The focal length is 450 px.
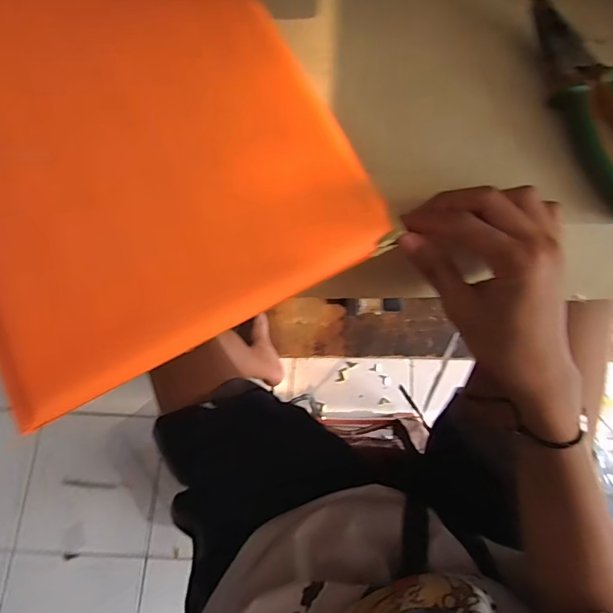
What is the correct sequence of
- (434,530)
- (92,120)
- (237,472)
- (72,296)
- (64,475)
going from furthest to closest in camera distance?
1. (64,475)
2. (237,472)
3. (434,530)
4. (92,120)
5. (72,296)

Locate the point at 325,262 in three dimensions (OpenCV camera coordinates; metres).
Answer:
(0.013, -0.029, 0.278)

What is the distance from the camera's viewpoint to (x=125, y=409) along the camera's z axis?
3.652ft

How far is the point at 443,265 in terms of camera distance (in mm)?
265

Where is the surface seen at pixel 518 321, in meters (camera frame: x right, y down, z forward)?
(0.123, 0.008, 0.253)

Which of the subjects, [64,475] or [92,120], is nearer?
[92,120]

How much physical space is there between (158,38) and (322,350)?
902mm

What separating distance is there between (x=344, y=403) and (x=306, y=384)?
0.105 m

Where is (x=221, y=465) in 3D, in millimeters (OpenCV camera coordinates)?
(-94, 177, 528)

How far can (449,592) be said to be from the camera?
1.130ft

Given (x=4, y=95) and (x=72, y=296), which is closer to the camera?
(x=72, y=296)

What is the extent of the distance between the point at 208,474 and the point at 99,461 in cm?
70.7

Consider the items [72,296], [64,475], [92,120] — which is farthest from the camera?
[64,475]

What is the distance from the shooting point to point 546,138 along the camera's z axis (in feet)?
0.958

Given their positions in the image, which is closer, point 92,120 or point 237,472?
point 92,120

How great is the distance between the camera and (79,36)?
0.314 m

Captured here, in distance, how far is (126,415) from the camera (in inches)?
43.72

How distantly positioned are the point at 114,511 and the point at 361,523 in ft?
2.860

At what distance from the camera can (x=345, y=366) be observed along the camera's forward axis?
114.1cm

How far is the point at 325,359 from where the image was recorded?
1.148 metres

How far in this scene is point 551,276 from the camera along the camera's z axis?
24.6 cm

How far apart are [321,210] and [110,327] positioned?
0.143 meters

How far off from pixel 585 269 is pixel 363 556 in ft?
0.985
